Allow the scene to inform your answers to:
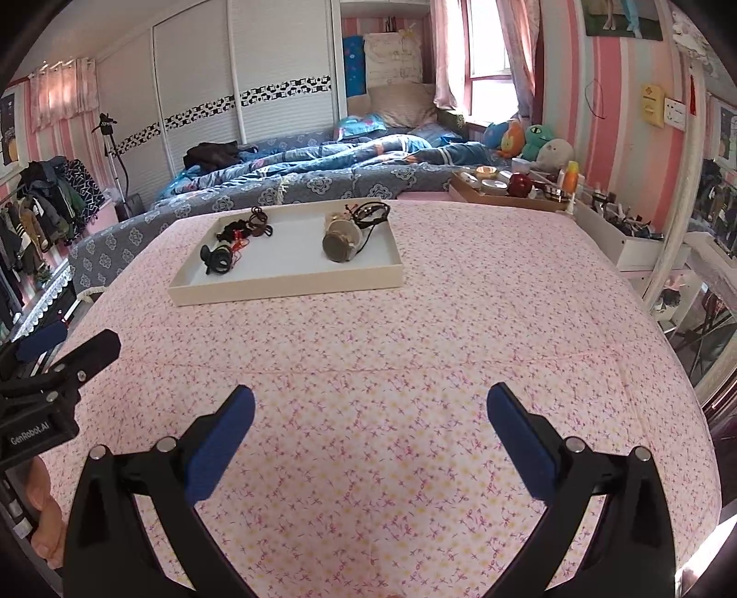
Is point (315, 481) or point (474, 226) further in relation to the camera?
point (474, 226)

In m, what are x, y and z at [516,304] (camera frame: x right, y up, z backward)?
(0.188, -0.003, -0.329)

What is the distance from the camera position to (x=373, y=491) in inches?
6.98

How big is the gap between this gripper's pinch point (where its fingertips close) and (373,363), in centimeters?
14.5

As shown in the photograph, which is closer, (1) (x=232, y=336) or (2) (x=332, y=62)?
(1) (x=232, y=336)

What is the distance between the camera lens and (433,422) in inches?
8.76

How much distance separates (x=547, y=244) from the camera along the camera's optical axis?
0.45 m

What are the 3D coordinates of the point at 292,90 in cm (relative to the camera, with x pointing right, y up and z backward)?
(-74.1, 202.7, -207.7)

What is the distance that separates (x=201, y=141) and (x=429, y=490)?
333.6 cm

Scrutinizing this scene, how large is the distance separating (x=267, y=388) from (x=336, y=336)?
9.2 cm

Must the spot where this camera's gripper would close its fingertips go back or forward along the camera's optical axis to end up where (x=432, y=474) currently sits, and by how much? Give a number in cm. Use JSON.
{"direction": "forward", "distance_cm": 5.6}

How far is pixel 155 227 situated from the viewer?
33.20 inches

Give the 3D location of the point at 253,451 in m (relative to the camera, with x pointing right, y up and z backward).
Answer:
(-0.099, -0.127, -0.202)

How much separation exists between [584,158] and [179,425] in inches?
54.65

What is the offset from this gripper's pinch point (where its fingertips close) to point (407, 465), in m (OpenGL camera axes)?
(0.028, -0.090, -0.064)

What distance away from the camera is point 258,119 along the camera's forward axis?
222.5 cm

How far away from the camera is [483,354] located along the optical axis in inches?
10.78

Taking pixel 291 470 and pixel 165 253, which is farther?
pixel 165 253

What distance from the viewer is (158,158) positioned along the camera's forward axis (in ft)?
7.33

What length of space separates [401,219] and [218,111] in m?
2.88

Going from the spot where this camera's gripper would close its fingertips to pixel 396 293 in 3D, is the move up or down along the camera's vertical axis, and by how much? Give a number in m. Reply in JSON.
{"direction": "up", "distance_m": 0.048}

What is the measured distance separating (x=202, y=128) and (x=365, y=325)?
315.1cm

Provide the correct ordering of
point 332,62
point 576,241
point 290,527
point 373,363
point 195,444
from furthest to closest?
point 332,62
point 576,241
point 373,363
point 290,527
point 195,444

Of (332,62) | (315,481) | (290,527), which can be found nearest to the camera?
(290,527)

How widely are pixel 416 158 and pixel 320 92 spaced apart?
1.91 meters

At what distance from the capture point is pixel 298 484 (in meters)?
0.18

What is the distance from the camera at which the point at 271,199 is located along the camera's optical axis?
2.832 feet
